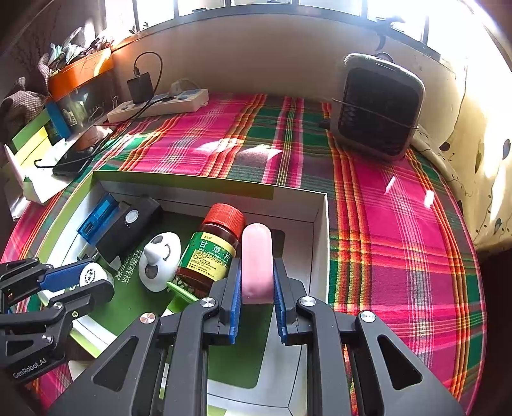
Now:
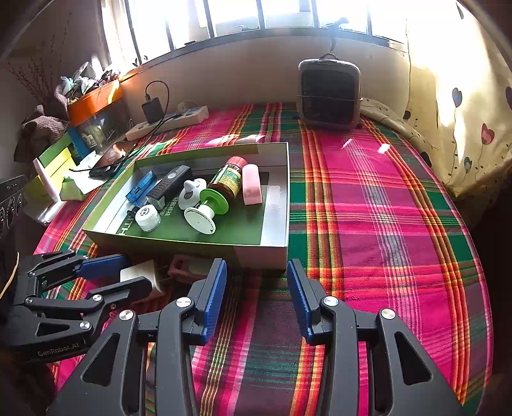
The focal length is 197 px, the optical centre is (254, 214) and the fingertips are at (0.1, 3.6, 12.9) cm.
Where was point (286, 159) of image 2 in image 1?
[323, 224]
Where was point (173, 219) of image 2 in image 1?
[133, 291]
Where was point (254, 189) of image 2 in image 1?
[263, 288]
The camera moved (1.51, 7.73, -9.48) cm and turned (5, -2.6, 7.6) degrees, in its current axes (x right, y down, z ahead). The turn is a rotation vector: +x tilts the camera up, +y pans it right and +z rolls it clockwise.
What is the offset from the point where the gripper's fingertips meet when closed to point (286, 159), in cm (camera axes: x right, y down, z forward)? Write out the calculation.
In image 1: (323, 224)
Lens distortion: small
Corrected for the turn = (323, 224) rotated by (-5, 2.6, -7.6) degrees = (336, 232)
Disparity in y = 232 - 159 = 73 px
Pixels from centre = 232 - 214 = 18 px
Depth = (focal length * move down - pixels from centre * move ahead) / disparity = (197 * 7.73 - 18 * (-9.48)) / 73 = (1522.81 - (-170.64)) / 73 = 1693.45 / 73 = 23.2 cm
Right of the camera ~ 3.9 cm
Down from the camera ~ -6.8 cm
From the fingertips = (right, down, depth) - fingertips = (3.9, -6.8, 23.2) - (0.1, 3.6, 12.9) = (3.8, -10.4, 10.3) cm
Between the fingers? no
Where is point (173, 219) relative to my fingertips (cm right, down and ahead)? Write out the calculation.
In image 1: (133, 291)
Lens distortion: too large to triangulate
Depth ~ 21.4 cm
Right of the camera ~ -9.3 cm
Down from the camera ~ 0.5 cm
From the fingertips = (right, down, depth) - fingertips = (-9.3, 0.5, 21.4) - (0.1, 3.6, 12.9) = (-9.4, -3.1, 8.5) cm
Between the fingers? no
